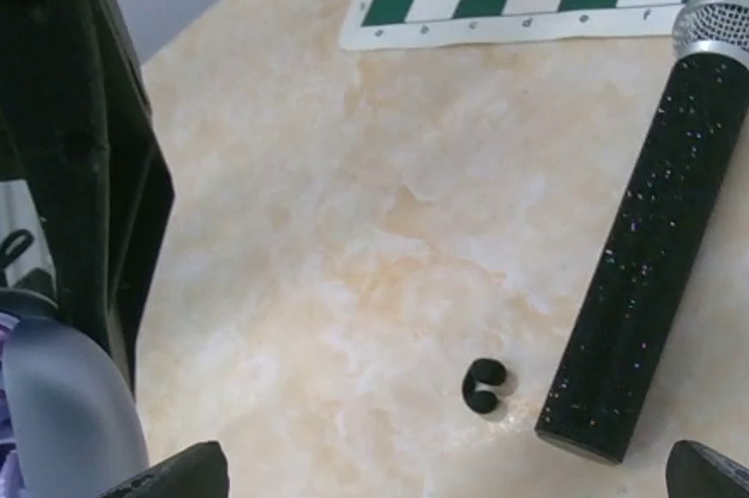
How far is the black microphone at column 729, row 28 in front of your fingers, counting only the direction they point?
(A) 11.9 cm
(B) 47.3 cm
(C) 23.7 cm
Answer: C
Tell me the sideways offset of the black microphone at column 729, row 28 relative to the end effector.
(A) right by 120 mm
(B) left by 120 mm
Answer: A
